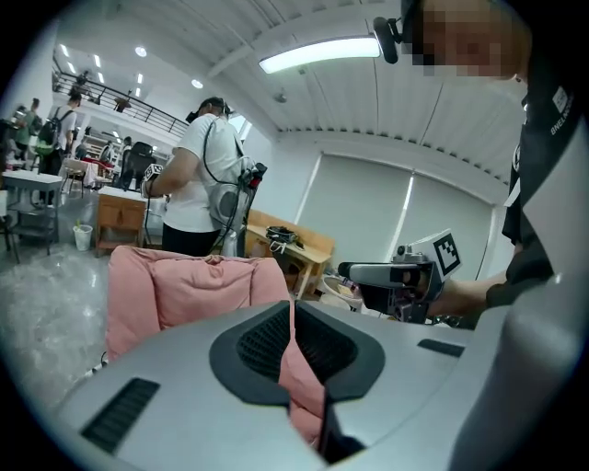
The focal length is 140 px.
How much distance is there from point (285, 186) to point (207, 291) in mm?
2792

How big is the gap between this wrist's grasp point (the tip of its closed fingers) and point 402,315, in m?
0.18

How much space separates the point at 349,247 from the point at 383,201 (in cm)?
102.2

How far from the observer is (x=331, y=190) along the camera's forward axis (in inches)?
101.68

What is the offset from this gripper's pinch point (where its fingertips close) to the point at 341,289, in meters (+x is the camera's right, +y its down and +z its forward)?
(0.638, 0.692, 1.640)

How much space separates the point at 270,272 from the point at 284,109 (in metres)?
2.94

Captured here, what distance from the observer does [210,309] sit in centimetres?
41.4

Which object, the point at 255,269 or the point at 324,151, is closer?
the point at 255,269

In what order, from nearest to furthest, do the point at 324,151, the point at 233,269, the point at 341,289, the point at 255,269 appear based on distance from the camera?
the point at 233,269 → the point at 255,269 → the point at 341,289 → the point at 324,151

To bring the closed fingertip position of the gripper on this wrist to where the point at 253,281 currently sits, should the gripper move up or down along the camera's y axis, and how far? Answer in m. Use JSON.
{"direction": "down", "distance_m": 0.166}

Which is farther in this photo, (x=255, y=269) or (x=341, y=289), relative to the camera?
(x=341, y=289)

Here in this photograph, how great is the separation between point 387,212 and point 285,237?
179.8cm

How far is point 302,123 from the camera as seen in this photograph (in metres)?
2.42

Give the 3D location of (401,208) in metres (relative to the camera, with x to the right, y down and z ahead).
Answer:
(1.849, -0.448, 2.018)

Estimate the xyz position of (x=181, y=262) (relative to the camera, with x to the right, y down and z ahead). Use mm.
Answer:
(-383, 97, 393)

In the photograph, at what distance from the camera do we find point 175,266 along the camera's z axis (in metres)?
0.36

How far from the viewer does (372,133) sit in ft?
6.50

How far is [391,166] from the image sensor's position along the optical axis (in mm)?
2100

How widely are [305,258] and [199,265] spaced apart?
1.41m

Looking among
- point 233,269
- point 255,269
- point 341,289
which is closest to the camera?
point 233,269

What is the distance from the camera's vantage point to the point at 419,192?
1.89 metres

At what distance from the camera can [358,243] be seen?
91.11 inches

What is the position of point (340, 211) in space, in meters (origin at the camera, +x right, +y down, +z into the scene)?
(0.855, -0.433, 2.491)

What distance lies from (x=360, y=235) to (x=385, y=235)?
0.43 meters

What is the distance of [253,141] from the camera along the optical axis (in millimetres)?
3484

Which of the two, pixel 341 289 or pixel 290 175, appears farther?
pixel 290 175

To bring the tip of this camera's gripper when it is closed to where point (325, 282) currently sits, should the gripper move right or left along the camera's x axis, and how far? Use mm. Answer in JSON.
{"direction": "right", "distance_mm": 429}
